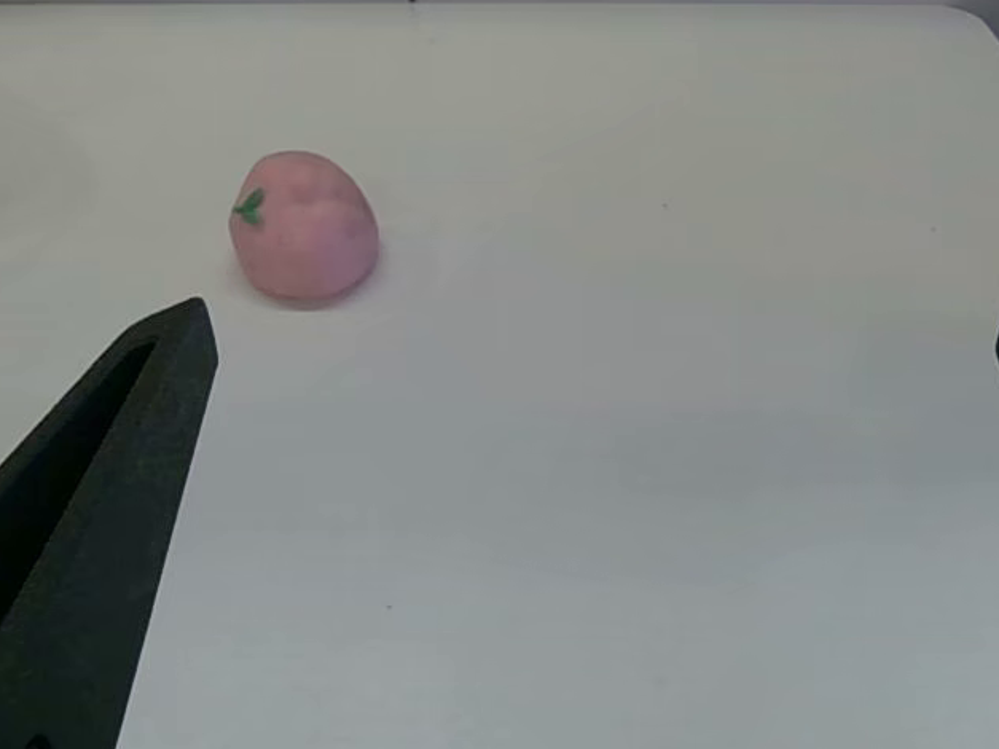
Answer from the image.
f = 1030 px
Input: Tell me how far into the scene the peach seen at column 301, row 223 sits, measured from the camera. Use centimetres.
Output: 40.6 cm
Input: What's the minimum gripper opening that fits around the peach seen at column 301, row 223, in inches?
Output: 2.3 in
